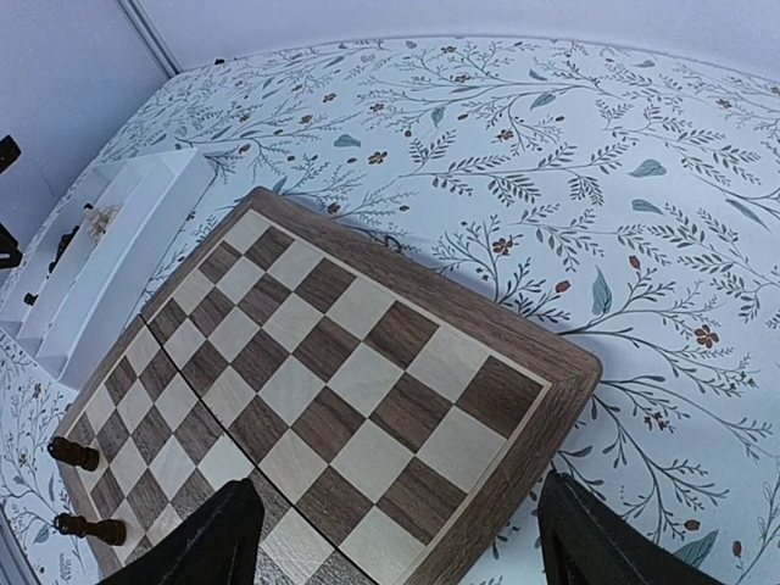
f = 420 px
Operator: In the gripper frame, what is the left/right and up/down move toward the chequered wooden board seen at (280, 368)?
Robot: 6.3 cm left, 4.8 cm down
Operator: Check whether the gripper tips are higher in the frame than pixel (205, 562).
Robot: yes
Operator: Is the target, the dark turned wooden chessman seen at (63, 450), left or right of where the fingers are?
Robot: left
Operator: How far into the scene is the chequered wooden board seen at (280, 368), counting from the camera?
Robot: 22.4 cm
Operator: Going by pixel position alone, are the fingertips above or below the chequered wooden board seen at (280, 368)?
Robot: below
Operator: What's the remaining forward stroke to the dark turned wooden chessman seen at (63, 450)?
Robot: 7.5 cm
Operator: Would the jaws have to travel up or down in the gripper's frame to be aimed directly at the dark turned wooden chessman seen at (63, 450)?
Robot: down
